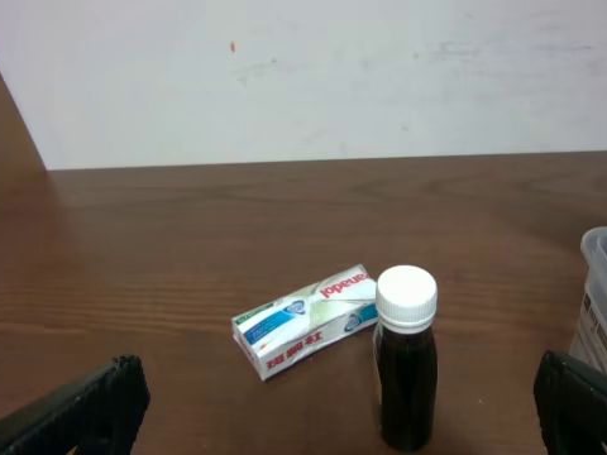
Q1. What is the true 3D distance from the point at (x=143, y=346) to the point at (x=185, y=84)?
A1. ~40.4 centimeters

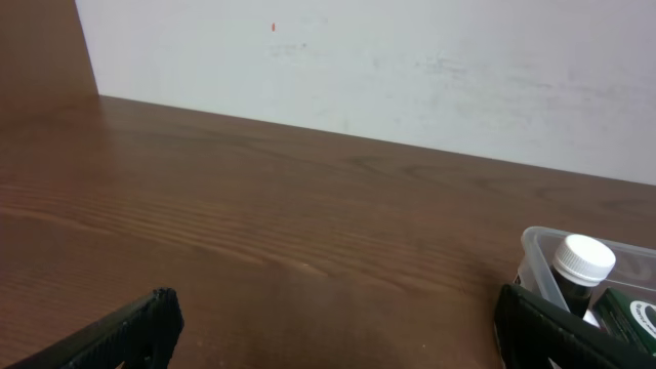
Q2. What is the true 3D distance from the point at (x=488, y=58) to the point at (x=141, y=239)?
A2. ~54.4 centimeters

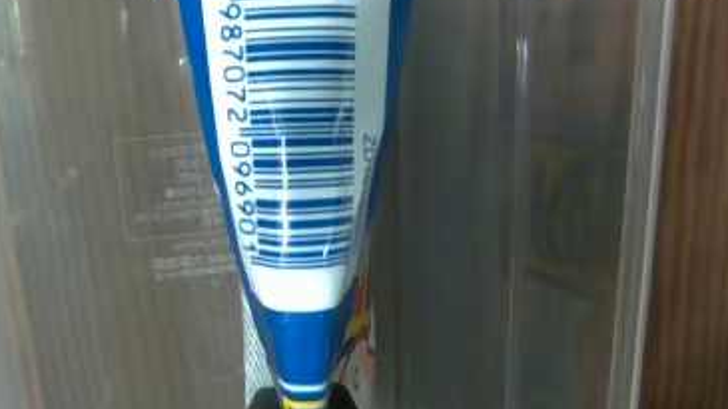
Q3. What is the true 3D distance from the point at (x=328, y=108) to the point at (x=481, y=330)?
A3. ~17.1 centimeters

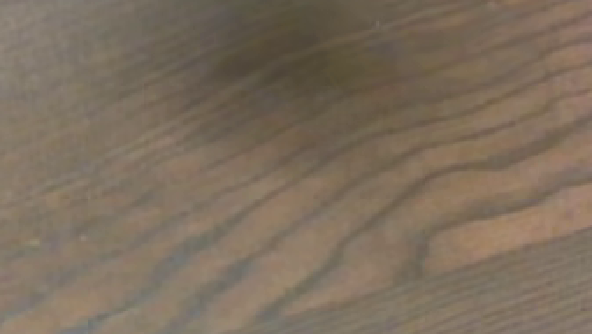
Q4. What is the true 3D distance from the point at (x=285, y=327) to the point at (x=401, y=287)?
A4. ~5.6 centimeters

